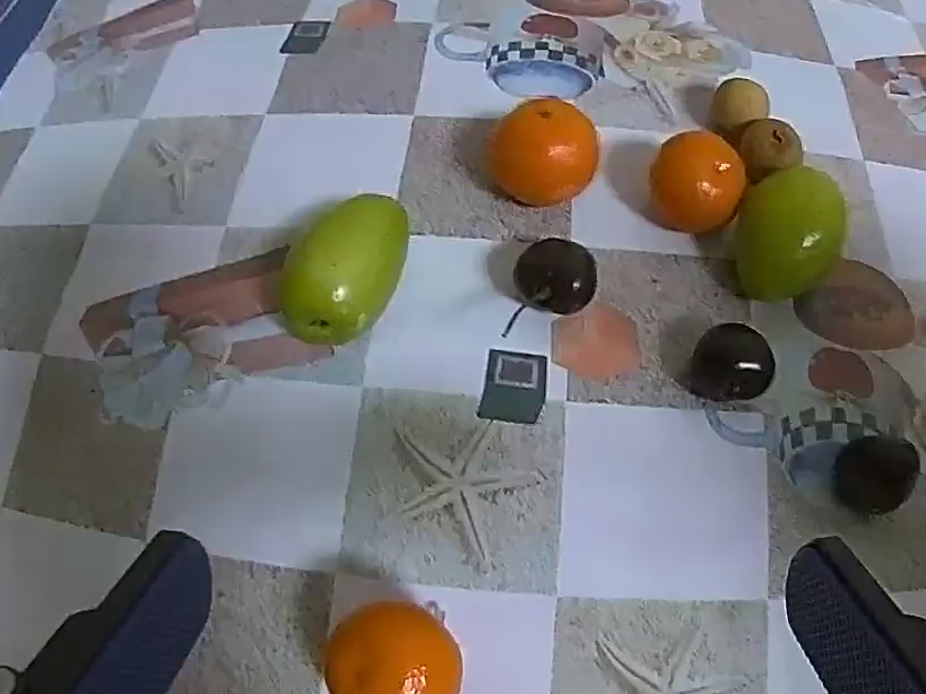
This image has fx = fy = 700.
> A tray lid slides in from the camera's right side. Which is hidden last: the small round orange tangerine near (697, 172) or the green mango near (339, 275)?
the green mango
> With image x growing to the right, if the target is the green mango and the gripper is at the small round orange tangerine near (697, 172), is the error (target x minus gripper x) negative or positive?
negative
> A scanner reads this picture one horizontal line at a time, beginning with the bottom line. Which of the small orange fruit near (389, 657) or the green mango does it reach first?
the small orange fruit
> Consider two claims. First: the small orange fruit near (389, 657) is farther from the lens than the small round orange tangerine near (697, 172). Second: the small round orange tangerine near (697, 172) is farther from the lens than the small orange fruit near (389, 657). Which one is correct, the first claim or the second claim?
the second claim
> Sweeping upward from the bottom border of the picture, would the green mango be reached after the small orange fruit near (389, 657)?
yes
